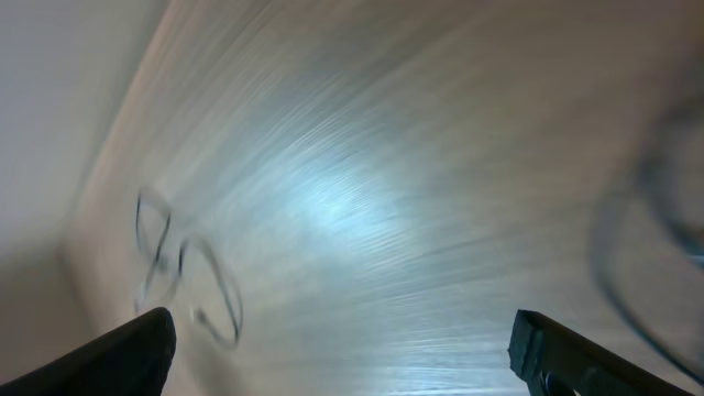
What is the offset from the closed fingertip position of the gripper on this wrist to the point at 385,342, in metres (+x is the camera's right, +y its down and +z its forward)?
(0.036, 0.105, 0.248)

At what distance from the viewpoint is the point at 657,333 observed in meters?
0.21

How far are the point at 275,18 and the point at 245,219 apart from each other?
0.23 metres

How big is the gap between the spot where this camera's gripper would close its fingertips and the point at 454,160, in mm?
193

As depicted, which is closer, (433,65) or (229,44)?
(433,65)

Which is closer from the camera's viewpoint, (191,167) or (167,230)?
(191,167)

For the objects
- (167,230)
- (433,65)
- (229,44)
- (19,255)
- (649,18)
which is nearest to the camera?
(649,18)

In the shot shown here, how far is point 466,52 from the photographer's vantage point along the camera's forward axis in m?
0.24

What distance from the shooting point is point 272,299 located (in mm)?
437

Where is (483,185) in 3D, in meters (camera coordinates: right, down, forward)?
(0.096, -0.008, 0.253)

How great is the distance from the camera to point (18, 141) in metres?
0.55

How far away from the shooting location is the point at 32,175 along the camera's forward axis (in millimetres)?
656

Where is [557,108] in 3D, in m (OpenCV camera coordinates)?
(0.127, -0.054, 0.215)

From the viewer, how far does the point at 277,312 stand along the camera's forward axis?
1.436 feet

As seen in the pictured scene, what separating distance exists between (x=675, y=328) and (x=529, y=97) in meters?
0.16

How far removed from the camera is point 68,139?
608mm

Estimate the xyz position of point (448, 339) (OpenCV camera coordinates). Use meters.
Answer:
(0.084, 0.120, 0.300)

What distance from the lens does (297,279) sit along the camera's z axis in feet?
1.31

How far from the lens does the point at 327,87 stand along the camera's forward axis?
0.31 meters

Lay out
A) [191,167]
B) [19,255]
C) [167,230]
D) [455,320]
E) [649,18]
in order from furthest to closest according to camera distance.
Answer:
[19,255] → [167,230] → [191,167] → [455,320] → [649,18]

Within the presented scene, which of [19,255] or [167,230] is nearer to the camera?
[167,230]

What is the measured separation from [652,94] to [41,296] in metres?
1.36

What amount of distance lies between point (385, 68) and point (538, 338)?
233mm

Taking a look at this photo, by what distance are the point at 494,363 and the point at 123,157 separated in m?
0.62

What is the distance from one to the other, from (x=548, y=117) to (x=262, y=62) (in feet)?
0.86

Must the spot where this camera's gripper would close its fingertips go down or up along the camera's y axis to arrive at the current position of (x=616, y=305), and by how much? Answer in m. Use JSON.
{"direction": "down", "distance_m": 0.033}

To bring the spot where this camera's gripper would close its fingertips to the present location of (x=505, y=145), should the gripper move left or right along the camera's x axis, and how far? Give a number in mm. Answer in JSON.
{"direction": "right", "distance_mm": 105}
